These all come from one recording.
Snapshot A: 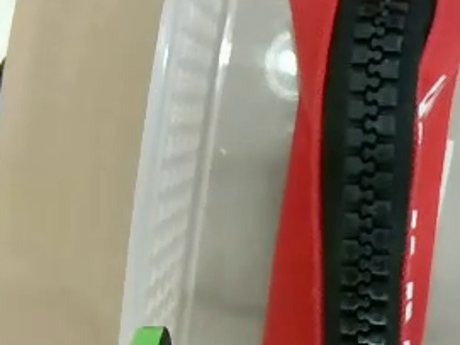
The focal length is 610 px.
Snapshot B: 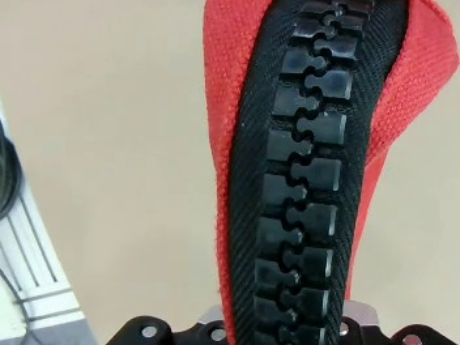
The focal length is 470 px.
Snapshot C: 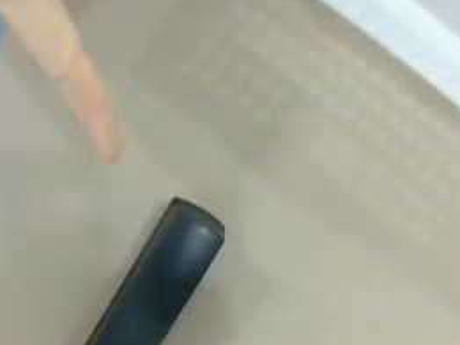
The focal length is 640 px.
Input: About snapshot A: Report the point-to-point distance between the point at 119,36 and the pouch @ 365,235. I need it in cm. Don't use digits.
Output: Sixteen centimetres.
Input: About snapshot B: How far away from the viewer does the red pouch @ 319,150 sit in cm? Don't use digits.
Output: Seven centimetres.
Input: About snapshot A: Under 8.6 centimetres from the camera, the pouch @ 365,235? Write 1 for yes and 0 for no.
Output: 0
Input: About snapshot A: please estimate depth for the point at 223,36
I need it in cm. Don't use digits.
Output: Twenty-seven centimetres.
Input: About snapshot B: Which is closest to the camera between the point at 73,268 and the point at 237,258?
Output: The point at 237,258.
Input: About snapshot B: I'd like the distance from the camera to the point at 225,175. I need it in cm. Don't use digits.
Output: Eight centimetres.
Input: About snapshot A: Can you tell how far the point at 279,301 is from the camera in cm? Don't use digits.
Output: Twenty-four centimetres.
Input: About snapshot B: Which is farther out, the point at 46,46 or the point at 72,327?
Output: The point at 72,327.
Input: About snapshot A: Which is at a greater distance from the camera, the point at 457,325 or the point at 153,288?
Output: The point at 457,325.
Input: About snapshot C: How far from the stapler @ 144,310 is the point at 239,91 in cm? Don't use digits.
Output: Thirteen centimetres.
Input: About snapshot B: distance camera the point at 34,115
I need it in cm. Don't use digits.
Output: Forty-two centimetres.
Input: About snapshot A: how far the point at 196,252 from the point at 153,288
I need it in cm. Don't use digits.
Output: Six centimetres.
